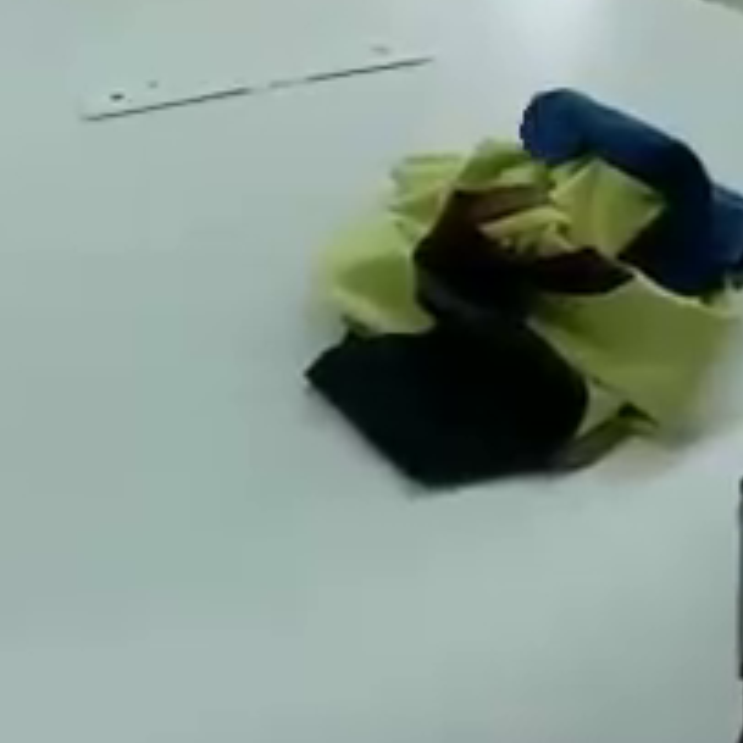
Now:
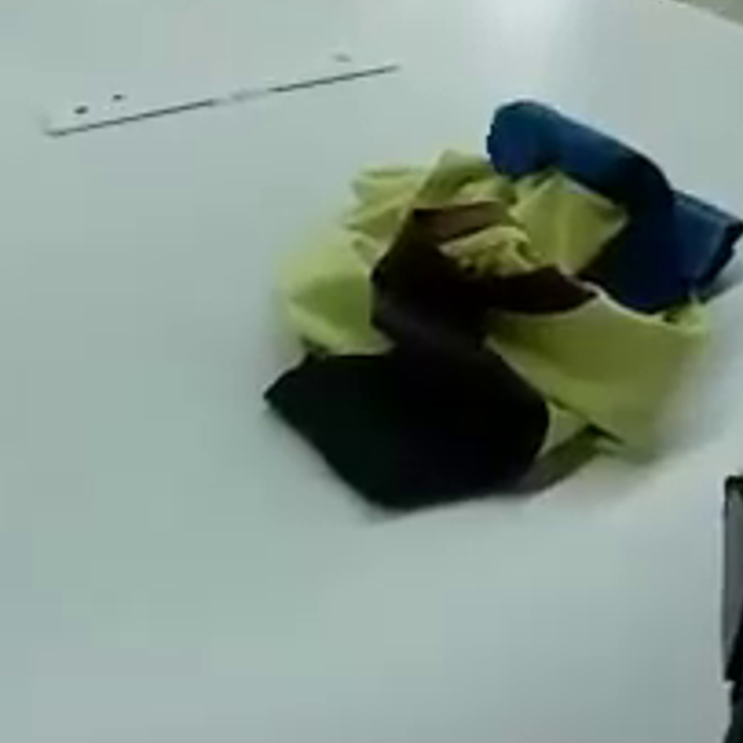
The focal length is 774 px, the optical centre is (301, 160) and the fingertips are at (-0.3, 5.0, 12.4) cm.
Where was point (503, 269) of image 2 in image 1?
[543, 249]
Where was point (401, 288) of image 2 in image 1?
[443, 268]
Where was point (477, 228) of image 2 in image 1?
[518, 209]
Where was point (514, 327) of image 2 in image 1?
[554, 307]
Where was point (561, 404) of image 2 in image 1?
[600, 383]
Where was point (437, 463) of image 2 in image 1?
[477, 440]
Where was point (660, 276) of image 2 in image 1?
[698, 260]
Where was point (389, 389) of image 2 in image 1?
[430, 368]
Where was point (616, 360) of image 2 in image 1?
[654, 341]
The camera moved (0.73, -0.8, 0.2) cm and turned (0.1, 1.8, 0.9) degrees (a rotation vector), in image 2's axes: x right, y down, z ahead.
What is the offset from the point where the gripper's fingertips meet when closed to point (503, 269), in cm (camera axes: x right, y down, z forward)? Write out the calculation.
In image 1: (543, 249)
Lens distortion: small
With the camera's turn undone = (543, 249) rotated by (-0.1, -1.8, -0.9) degrees = (518, 246)
Parallax in y = 246 - 269 = -23 px
Pixels from centre = 246 - 160 = 86 px
Depth = (focal length * move down - pixels from centre * move ahead) / parallax = (774 * (-0.8) - 86 * 0.2) / (-23) = (-619.2 - 17.2) / (-23) = -636.4 / (-23) = 27.7 cm
Right of the camera: about 7.5 cm
Down from the camera: about 4.0 cm
Offset = (right, down, depth) - fingertips = (7.5, 4.0, 27.7) - (-0.3, 5.0, 12.4) = (7.8, -1.0, 15.3) cm
Would closing now pinch that exact spot? no
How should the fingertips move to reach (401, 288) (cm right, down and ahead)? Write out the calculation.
In image 1: (443, 268)
Lens distortion: small
With the camera's turn undone = (443, 268) rotated by (-0.1, -1.8, -0.9) degrees = (420, 267)
Parallax in y = 267 - 288 = -21 px
Pixels from centre = 267 - 160 = 107 px
Depth = (focal length * move down - pixels from centre * move ahead) / parallax = (774 * (-0.8) - 107 * 0.2) / (-21) = (-619.2 - 21.4) / (-21) = -640.6 / (-21) = 30.5 cm
Right of the camera: about 4.0 cm
Down from the camera: about 5.2 cm
Offset = (right, down, depth) - fingertips = (4.0, 5.2, 30.5) - (-0.3, 5.0, 12.4) = (4.3, 0.2, 18.1) cm
Would closing now pinch that exact spot? no
